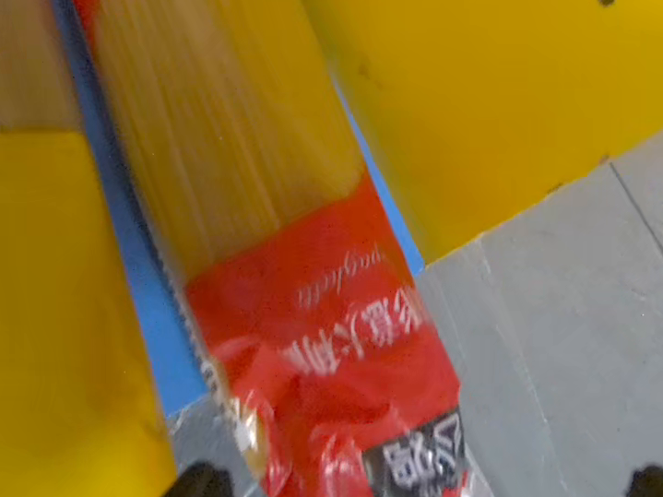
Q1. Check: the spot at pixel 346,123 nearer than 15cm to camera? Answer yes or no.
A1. No.

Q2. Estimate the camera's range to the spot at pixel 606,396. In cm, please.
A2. About 32.9cm.

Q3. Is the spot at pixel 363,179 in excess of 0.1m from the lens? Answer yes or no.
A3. Yes.

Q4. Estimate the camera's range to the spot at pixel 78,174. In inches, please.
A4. About 7.5in.

